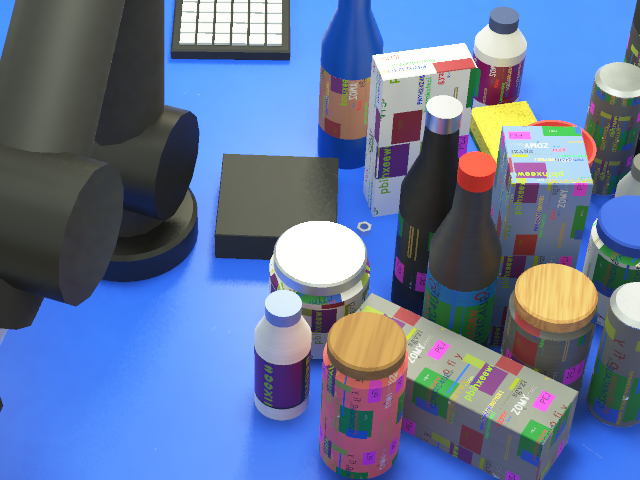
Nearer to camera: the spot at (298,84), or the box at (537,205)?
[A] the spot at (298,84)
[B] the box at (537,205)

B

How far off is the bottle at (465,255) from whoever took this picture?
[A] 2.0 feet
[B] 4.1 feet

B

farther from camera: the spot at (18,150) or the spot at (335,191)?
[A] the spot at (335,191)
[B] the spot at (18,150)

A

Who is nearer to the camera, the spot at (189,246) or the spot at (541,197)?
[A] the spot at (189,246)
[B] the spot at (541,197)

B

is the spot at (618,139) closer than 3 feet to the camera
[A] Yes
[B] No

B

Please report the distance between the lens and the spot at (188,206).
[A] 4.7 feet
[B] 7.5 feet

A

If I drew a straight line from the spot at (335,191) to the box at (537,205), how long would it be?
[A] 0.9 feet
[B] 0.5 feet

A

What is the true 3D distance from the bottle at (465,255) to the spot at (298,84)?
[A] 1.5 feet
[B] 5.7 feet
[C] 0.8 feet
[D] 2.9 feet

A

